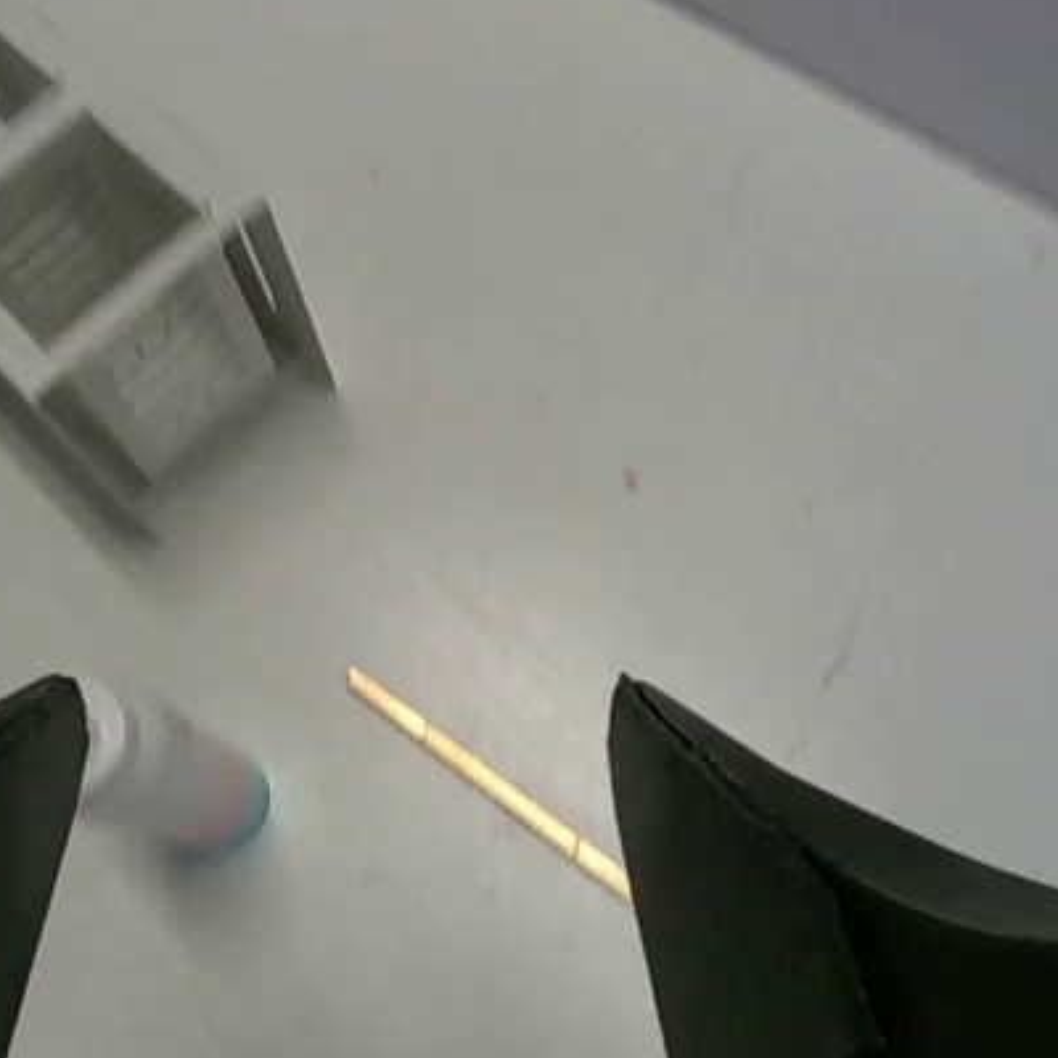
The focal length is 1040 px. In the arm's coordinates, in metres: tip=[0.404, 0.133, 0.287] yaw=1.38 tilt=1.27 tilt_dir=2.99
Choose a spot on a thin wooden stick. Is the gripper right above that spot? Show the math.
Thin wooden stick: at (562, 837)
Going straight down, the gripper lands at: (469, 892)
Offset right in the image ≈ 0.036 m
Offset up in the image ≈ 0.020 m
Image right, in the arm's axes = (cos(yaw), sin(yaw)) = (cos(1.38), sin(1.38)) = (0.190, 0.982)
Image up, in the arm's axes = (-sin(yaw), cos(yaw)) = (-0.982, 0.190)
Move = offset right * image right + offset up * image up = 0.036 * (0.190, 0.982) + 0.020 * (-0.982, 0.190) = (-0.013, 0.039) m
New position = tip + move = (0.404, 0.133) + (-0.013, 0.039) = (0.391, 0.172) m
Length of the move = sqrt((-0.013)^2 + 0.039^2) = 0.041 m
Lined up (within 0.02 m)? 0.041 >= 0.02, so no
